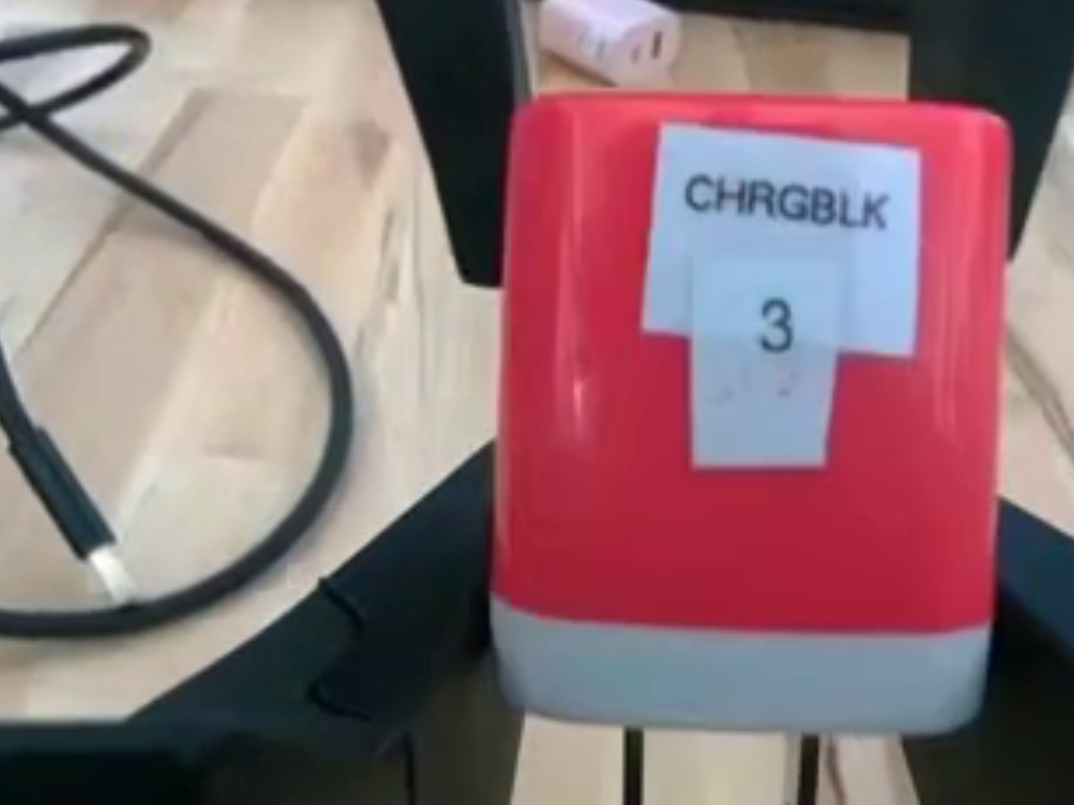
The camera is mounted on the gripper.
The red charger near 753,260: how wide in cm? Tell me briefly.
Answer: Maybe 3.0 cm.
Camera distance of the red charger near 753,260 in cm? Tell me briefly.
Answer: Approximately 6.5 cm.
